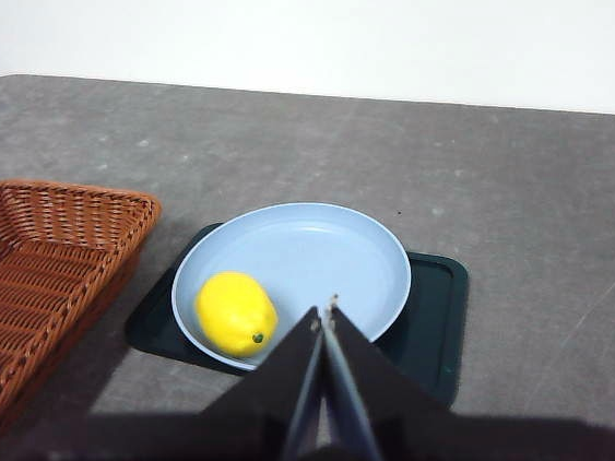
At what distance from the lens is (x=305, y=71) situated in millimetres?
758

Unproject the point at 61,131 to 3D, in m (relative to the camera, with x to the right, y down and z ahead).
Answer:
(-0.353, -0.143, 0.723)

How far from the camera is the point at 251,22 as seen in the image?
0.737 metres

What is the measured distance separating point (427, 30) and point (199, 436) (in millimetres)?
703

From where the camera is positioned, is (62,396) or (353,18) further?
(353,18)

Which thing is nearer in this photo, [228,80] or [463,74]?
[463,74]

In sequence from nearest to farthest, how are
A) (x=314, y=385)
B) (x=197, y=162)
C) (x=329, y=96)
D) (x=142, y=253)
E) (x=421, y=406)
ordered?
(x=421, y=406), (x=314, y=385), (x=142, y=253), (x=197, y=162), (x=329, y=96)

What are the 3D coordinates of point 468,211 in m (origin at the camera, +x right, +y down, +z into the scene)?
(0.169, -0.020, 0.513)

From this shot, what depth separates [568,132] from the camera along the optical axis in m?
0.626

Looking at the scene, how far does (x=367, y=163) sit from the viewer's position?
0.603 meters

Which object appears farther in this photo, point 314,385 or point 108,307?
point 108,307

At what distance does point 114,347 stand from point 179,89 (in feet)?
1.779

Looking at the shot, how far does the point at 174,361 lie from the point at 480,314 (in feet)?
0.813

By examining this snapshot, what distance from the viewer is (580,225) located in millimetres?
481

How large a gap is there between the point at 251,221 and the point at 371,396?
400 millimetres

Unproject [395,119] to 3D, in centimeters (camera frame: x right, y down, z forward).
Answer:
(12.5, -15.7, 69.0)

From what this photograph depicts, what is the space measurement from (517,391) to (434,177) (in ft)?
0.925

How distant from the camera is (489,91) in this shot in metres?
0.692

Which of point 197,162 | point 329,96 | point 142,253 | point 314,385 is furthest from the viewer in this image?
point 329,96

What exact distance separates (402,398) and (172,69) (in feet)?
2.747

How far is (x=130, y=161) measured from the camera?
0.643 m

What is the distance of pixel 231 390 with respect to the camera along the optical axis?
8.8 cm

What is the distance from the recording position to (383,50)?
27.66 inches
